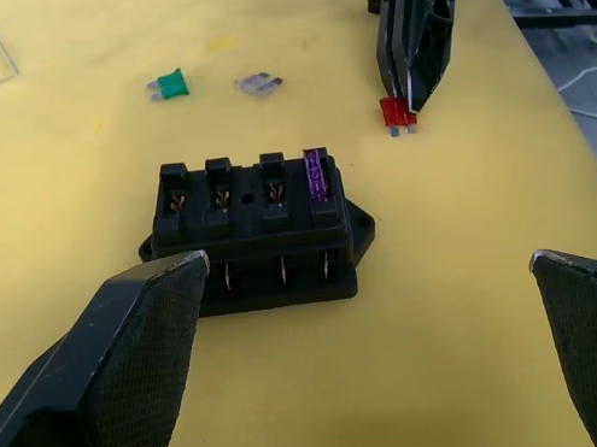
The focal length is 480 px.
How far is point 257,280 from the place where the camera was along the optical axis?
15.2 cm

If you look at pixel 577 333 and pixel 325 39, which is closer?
pixel 577 333

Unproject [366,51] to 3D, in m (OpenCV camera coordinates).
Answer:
(0.035, -0.090, 0.246)

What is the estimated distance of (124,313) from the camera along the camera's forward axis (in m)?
0.068

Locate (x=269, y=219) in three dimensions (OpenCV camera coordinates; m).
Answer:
(-0.008, -0.001, 0.140)

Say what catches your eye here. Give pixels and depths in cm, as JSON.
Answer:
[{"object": "purple fuse", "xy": [315, 175], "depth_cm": 14.7}]

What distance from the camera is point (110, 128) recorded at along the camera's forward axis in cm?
21.7

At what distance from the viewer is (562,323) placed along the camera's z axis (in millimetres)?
87

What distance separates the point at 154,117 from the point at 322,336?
132mm

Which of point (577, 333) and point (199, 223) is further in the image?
point (199, 223)

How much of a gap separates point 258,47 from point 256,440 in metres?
0.196

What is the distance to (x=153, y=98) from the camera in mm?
230

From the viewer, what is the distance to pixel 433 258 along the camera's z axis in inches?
6.47

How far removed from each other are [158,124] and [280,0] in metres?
0.121

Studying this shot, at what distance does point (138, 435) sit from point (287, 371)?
79mm

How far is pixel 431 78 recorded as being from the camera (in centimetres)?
20.7

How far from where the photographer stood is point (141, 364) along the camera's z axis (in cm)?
7.0
